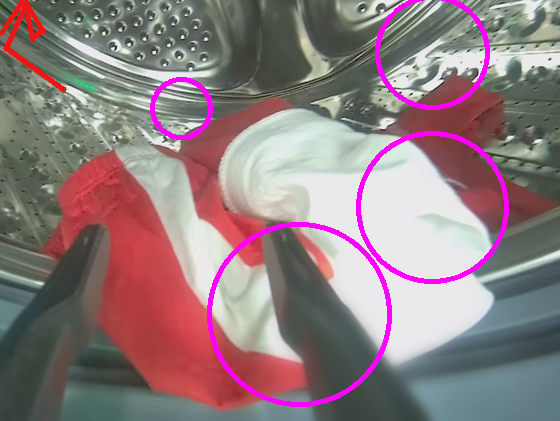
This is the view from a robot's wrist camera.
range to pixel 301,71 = 36.9 centimetres
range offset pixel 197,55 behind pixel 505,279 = 20.9 centimetres
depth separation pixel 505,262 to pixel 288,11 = 19.8 centimetres
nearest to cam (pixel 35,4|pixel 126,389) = Pixel 126,389
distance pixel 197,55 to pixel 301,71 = 9.5 centimetres
